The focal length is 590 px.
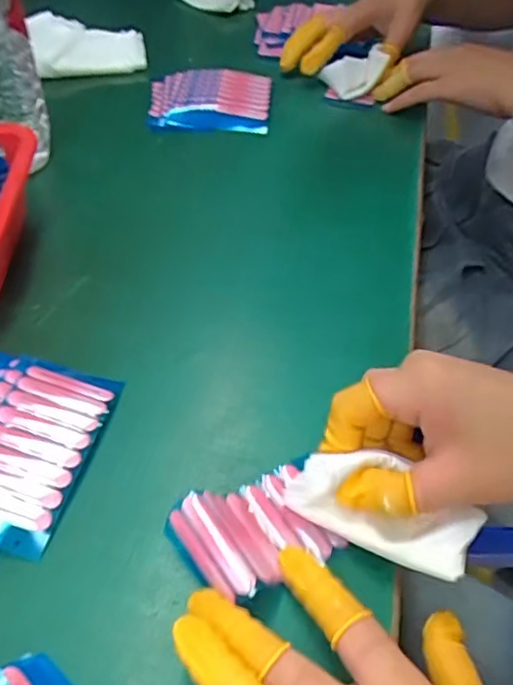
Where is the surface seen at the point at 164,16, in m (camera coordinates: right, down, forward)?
(-0.137, -0.476, 0.889)

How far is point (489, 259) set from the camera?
2.127 feet

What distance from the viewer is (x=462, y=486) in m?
0.263

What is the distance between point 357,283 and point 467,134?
283mm

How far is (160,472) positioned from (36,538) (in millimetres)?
70

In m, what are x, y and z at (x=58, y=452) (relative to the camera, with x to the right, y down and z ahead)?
(-0.105, 0.059, 0.305)

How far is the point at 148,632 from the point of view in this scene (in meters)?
0.255

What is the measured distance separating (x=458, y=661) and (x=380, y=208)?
0.478 meters

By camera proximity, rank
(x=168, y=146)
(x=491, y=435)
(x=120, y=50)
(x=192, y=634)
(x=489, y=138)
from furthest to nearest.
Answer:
(x=489, y=138)
(x=120, y=50)
(x=168, y=146)
(x=491, y=435)
(x=192, y=634)

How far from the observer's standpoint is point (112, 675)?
24.1cm

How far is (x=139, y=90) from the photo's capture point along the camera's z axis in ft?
2.042

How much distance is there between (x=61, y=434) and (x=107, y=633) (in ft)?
0.349

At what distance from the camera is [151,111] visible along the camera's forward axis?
0.594m

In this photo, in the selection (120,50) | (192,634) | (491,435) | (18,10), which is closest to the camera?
(192,634)

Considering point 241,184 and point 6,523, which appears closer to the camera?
point 6,523

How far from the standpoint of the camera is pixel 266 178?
61.0 cm

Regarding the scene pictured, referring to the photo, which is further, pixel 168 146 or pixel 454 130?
pixel 454 130

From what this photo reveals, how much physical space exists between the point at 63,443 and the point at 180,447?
6.3cm

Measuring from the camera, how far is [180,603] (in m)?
0.264

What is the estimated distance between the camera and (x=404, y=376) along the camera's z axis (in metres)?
0.273

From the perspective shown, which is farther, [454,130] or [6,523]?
[454,130]

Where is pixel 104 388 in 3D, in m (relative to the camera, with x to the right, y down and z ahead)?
(-0.090, 0.027, 0.343)

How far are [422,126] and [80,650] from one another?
565 mm
